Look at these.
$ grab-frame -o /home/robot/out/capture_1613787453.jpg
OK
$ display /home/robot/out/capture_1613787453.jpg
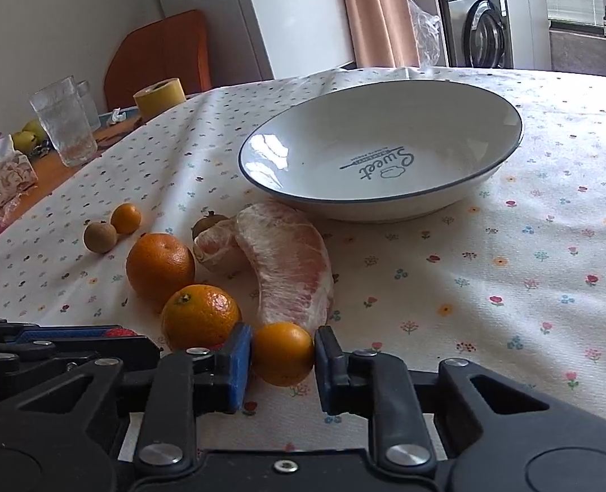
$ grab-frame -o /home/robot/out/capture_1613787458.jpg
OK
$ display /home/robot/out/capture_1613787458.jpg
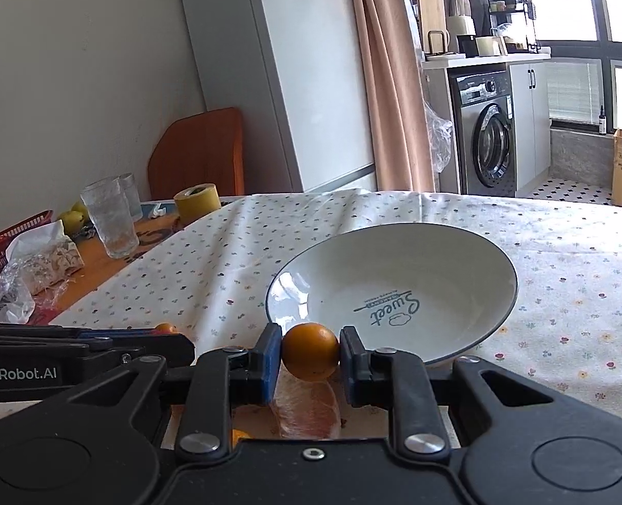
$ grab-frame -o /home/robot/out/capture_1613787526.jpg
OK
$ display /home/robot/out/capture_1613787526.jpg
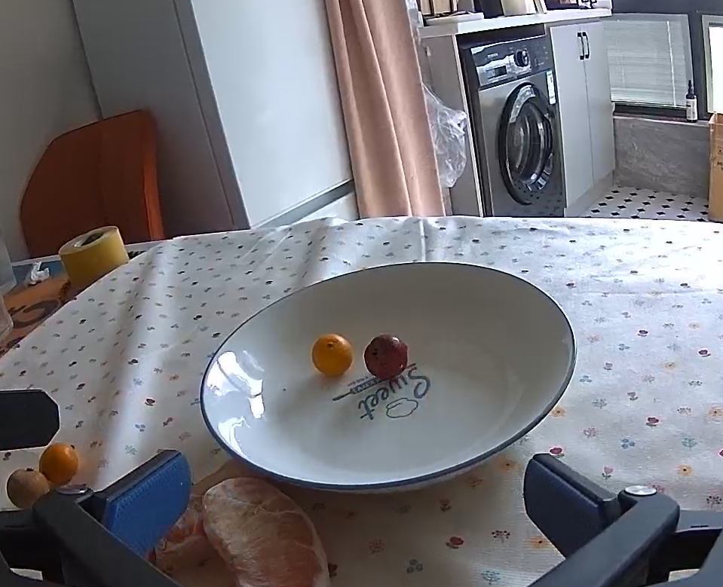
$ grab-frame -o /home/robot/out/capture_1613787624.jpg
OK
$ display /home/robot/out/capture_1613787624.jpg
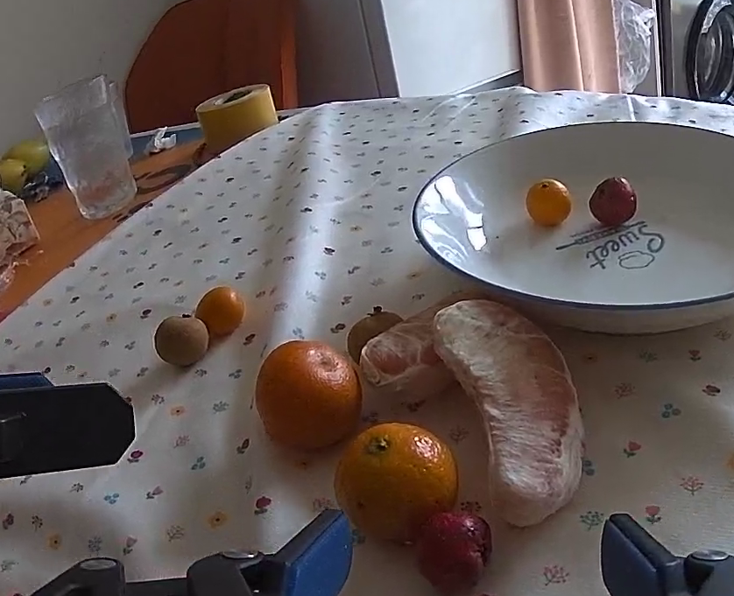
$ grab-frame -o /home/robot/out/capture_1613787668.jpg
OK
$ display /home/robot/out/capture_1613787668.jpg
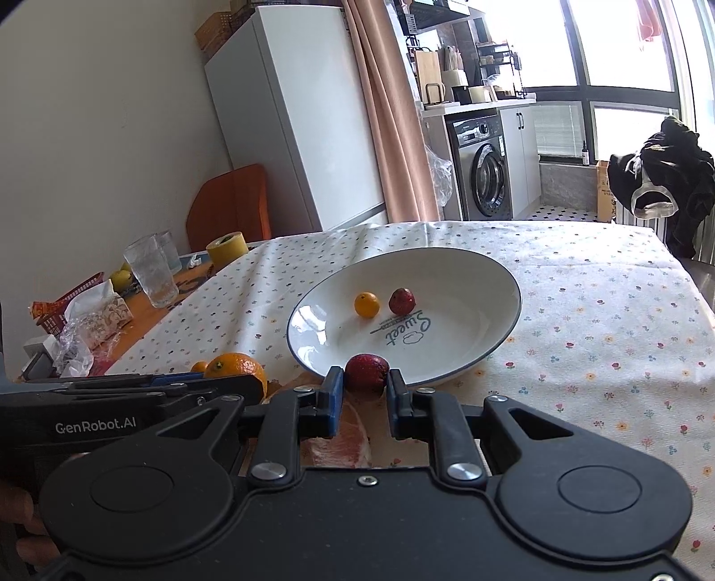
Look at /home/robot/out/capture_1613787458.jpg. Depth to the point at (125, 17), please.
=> Somewhere near 112.7 centimeters.
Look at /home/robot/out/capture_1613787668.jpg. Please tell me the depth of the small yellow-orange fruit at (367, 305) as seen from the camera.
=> Estimated at 32.9 centimeters.
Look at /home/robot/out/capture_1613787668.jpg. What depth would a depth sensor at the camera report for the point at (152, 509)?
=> About 3.9 centimeters.
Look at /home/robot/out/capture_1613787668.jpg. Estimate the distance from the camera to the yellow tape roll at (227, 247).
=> Maybe 59.8 centimeters.
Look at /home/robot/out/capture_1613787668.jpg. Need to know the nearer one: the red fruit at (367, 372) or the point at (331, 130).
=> That would be the red fruit at (367, 372).
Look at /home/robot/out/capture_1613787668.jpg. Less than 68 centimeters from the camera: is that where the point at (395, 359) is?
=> yep
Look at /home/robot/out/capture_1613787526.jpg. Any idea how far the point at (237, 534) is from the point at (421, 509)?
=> It's about 8.7 centimeters.
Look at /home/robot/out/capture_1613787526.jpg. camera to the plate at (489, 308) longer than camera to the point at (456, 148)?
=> nope
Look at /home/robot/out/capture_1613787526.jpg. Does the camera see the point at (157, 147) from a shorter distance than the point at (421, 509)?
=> nope
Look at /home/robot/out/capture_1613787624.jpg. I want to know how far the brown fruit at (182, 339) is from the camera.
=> The depth is 32.1 centimeters.
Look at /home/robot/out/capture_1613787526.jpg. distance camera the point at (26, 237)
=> I'd say 126.0 centimeters.
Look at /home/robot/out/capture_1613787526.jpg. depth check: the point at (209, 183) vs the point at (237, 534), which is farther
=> I think the point at (209, 183).
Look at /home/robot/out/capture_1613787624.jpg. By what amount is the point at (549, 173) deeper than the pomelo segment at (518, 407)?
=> Approximately 16.4 centimeters.
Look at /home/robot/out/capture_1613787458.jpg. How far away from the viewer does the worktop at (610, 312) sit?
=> Around 24.5 centimeters.
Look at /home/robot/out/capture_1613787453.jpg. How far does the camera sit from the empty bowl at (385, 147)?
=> Estimated at 33.1 centimeters.
